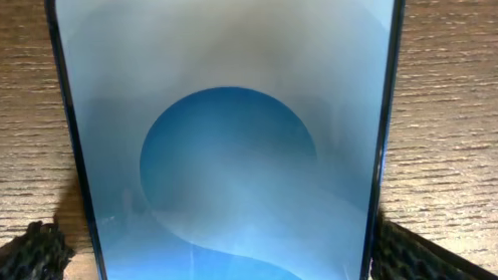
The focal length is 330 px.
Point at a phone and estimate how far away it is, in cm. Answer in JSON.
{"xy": [226, 48], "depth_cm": 7.1}
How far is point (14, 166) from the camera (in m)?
0.092
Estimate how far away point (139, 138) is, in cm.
7.8
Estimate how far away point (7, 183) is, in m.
0.093
